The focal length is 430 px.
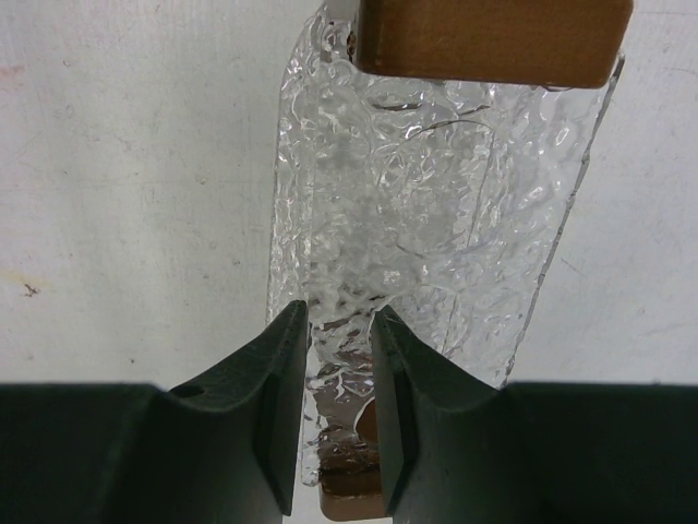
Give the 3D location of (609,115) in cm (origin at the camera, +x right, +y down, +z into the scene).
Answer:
(11.2, -6.2, 18.1)

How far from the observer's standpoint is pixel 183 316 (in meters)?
0.22

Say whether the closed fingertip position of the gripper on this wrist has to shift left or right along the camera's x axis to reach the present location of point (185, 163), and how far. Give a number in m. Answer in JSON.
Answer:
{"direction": "left", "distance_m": 0.065}

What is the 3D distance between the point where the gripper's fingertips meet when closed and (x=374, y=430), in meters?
0.06

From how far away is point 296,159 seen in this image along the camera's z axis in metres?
0.18

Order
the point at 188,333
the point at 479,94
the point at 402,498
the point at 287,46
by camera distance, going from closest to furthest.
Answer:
1. the point at 402,498
2. the point at 479,94
3. the point at 287,46
4. the point at 188,333

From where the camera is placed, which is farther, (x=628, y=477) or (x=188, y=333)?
(x=188, y=333)

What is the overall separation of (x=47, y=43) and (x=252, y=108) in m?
0.08

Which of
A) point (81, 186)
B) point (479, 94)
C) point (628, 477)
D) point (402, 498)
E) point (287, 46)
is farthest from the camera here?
point (81, 186)

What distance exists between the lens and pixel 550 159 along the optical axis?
0.12 metres

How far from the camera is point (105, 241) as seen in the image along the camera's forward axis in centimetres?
19.7

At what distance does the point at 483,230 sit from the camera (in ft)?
0.42

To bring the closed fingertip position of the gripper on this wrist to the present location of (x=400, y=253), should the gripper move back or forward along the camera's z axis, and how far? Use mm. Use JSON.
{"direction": "back", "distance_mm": 19}

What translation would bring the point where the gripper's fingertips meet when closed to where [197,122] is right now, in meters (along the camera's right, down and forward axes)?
(-0.057, -0.074, 0.023)

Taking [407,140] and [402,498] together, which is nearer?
[402,498]

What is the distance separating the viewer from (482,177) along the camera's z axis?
0.397 feet

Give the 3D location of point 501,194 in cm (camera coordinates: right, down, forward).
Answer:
(4.5, -1.9, 12.4)

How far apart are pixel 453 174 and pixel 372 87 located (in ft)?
0.11

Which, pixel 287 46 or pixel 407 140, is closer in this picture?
pixel 407 140

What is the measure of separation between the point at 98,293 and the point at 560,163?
0.21 m

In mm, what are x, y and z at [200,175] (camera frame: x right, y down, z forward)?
(-63, -37, 184)

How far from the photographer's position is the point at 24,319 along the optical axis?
0.22 meters

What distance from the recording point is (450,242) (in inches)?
5.13

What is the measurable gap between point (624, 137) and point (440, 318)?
12.4 centimetres

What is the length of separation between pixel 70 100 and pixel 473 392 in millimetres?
180

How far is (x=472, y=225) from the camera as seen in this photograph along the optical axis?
12.8cm

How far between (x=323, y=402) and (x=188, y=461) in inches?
4.63
